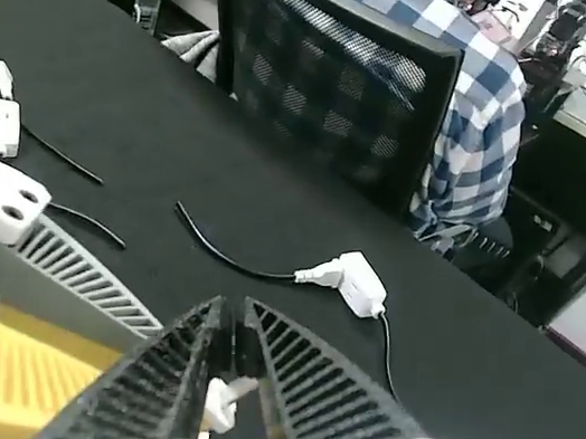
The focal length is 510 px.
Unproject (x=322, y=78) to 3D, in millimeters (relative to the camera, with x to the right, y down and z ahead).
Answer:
(31, -150, 545)

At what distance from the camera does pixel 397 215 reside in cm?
57.7

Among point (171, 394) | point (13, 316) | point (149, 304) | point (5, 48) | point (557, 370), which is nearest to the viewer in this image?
point (171, 394)

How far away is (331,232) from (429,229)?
17.1 cm

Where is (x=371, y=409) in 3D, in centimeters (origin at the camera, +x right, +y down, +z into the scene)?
(1.4, 3.4, 9.1)

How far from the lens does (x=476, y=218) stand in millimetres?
603

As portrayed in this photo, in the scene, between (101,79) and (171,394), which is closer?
(171,394)

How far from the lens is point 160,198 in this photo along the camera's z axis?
0.42 meters

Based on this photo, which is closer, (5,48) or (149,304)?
(149,304)

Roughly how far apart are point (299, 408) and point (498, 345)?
0.39m

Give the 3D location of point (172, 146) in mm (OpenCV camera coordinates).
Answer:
(-117, -71, 490)

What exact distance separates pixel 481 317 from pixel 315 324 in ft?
0.55

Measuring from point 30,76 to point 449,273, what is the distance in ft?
1.48

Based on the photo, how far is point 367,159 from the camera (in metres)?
0.56

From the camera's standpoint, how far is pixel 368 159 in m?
0.56

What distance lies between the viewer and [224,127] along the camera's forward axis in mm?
551

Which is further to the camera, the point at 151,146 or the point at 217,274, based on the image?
the point at 151,146

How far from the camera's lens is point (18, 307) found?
118 mm

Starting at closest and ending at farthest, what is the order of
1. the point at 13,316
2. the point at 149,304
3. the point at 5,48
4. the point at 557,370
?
the point at 13,316
the point at 149,304
the point at 557,370
the point at 5,48

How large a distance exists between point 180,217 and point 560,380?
1.115ft

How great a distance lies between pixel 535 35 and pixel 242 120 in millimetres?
650

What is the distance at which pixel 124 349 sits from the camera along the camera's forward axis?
13.1 centimetres

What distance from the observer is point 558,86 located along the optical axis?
82.1 centimetres
